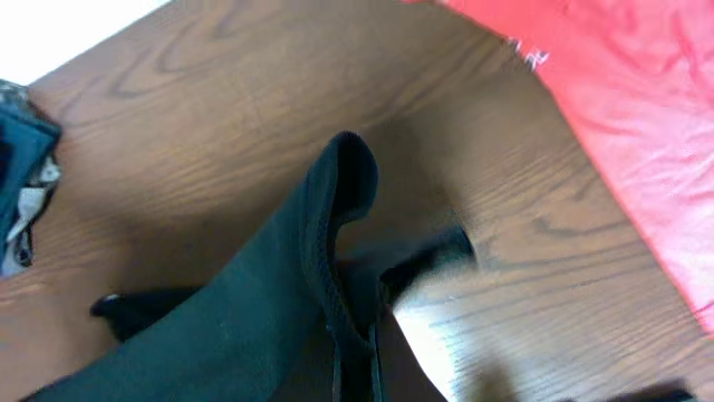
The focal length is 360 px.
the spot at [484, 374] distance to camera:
40.5 centimeters
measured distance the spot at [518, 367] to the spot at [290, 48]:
49.5 centimeters
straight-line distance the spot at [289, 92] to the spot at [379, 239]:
23.8 centimeters
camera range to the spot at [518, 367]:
39.8 centimeters
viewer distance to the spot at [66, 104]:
59.5 centimeters
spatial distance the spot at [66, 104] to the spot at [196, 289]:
39.5 centimeters
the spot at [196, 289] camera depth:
50.2 centimeters
